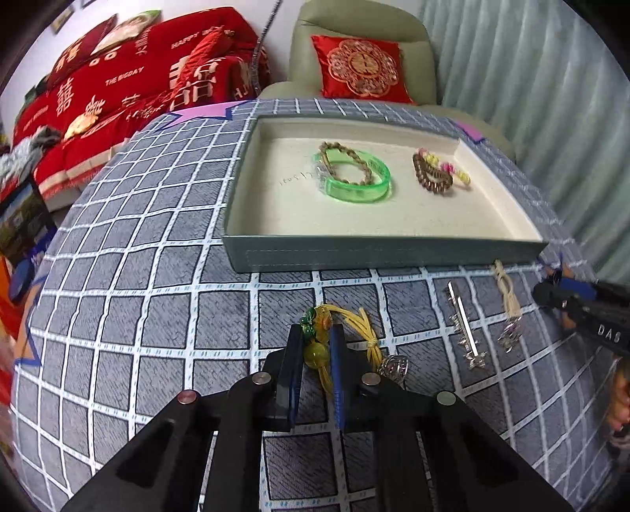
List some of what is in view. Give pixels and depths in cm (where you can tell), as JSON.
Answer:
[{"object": "sofa", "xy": [118, 79]}, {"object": "white grid", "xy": [138, 244], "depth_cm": 16.3}, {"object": "clear green bangle", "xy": [354, 181]}, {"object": "yellow corded charm", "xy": [315, 351], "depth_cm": 11.6}]

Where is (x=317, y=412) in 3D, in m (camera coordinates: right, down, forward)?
(0.000, 0.074, 0.110)

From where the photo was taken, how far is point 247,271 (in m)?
0.15

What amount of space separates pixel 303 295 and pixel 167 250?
0.11 metres

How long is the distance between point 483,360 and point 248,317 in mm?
157

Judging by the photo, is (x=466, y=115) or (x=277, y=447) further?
(x=466, y=115)

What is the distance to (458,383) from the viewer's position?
120mm

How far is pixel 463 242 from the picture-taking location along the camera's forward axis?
145 mm

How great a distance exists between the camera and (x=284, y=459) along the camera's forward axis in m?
0.09

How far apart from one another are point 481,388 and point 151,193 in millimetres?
333

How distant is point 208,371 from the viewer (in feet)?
0.38

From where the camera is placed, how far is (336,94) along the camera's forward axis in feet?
2.61

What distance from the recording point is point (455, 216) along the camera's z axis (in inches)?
8.20

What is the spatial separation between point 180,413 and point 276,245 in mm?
100

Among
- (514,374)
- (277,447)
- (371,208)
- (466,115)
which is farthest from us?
(466,115)

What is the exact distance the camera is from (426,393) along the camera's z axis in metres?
0.12

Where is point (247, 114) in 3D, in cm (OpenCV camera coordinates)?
(-11.9, -26.0, 33.6)

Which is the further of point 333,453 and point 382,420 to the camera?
point 333,453
